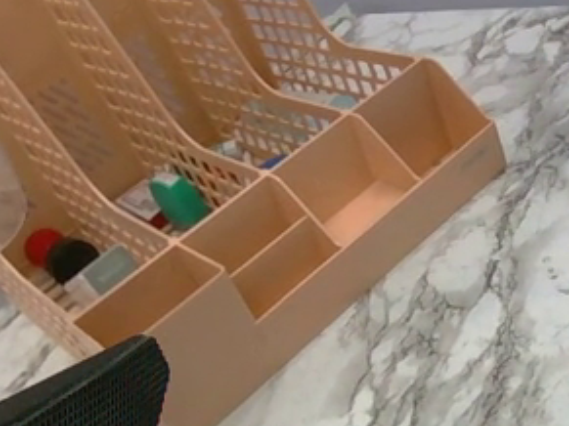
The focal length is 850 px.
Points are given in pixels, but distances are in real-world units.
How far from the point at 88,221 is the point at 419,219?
0.948 ft

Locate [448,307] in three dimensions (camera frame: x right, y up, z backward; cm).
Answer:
(10.9, -6.3, -55.1)

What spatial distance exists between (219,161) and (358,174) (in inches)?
4.11

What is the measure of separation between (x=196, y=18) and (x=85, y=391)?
660mm

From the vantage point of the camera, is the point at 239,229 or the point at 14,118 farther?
the point at 14,118

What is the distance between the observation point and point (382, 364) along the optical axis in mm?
536

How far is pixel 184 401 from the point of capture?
53.6cm

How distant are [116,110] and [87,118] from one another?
26mm

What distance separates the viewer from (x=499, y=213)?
609mm

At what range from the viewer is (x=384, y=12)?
1074mm

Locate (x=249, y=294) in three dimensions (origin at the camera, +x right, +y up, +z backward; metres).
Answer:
(-0.021, -0.054, -0.572)

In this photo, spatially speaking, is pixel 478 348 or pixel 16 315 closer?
pixel 478 348

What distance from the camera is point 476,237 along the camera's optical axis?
1.971 ft

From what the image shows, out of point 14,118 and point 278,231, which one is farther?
point 14,118

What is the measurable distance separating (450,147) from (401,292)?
164 millimetres

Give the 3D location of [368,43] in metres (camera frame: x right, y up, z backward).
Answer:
(0.097, 0.188, -0.952)

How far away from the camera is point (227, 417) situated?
556mm

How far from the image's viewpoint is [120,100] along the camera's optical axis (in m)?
0.767

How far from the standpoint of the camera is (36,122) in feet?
2.165

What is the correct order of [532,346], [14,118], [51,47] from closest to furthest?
[532,346]
[14,118]
[51,47]

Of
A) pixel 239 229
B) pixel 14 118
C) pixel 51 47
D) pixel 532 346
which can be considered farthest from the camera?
pixel 51 47

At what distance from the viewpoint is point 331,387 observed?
537 mm

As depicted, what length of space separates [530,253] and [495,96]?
231mm
